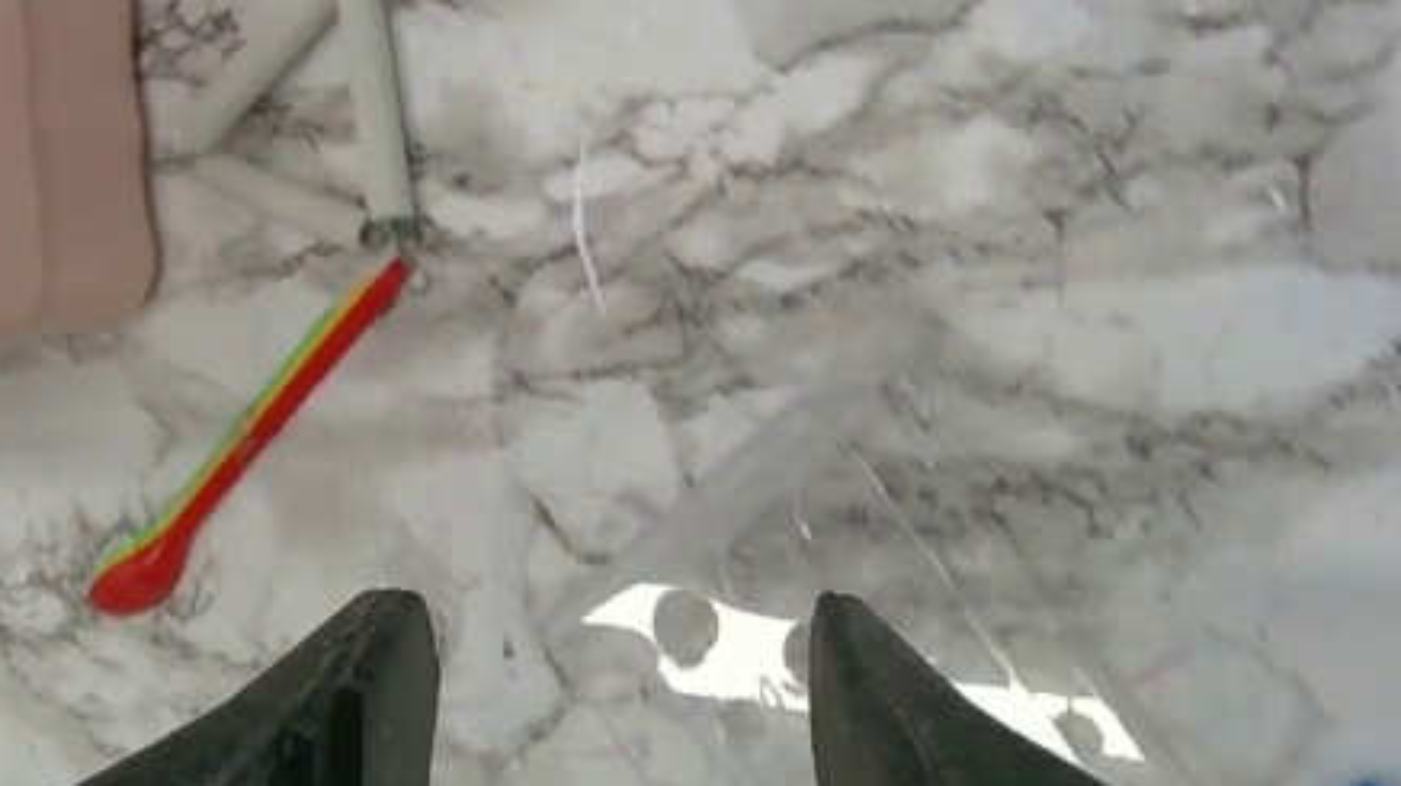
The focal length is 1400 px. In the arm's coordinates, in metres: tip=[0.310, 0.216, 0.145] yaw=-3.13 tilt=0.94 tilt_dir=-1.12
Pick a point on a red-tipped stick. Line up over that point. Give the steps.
Red-tipped stick: pixel (245, 453)
Going straight down, the gripper lands at: (992, 509)
Gap right in the image ≈ -0.190 m
Gap up in the image ≈ 0.007 m
Image right, in the arm's axes = (cos(yaw), sin(yaw)) = (cos(-3.13), sin(-3.13)) = (-1.000, -0.012)
Image up, in the arm's axes = (-sin(yaw), cos(yaw)) = (0.012, -1.000)
Move = gap right * image right + gap up * image up = -0.190 * (-1.000, -0.012) + 0.007 * (0.012, -1.000) = (0.190, -0.005) m
Target = tip + move = (0.310, 0.216) + (0.190, -0.005) = (0.500, 0.211) m
Length of the move = sqrt(0.190^2 + (-0.005)^2) = 0.190 m
Already lined up (within 0.02 m)? 0.190 >= 0.02, so no
